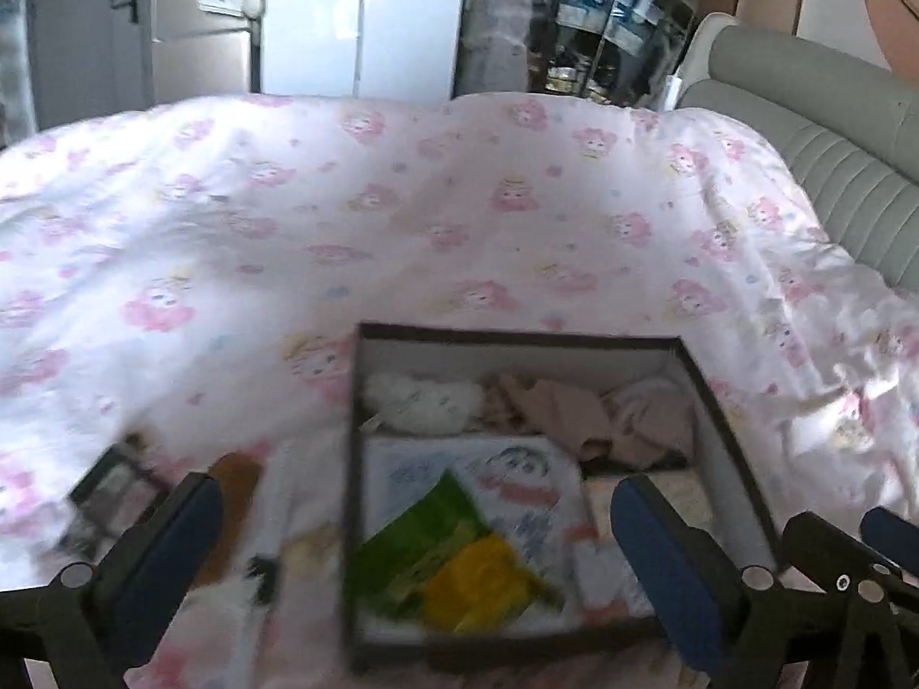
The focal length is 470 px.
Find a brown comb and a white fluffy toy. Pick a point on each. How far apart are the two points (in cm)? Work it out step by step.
Brown comb: at (233, 495), depth ≈ 34.9 cm
White fluffy toy: at (424, 399), depth ≈ 37.7 cm
Difference in the image plane ≈ 17.3 cm
Depth difference = 37.7 − 34.9 = 2.8 cm
Total distance = √(difference in the image plane² + depth difference²) = √(17.3² + 2.8²) = 17.5 cm
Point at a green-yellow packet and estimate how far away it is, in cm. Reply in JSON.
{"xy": [454, 556], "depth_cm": 26.9}
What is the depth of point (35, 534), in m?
0.280
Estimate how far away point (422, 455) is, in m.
0.353
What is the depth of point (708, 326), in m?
0.559
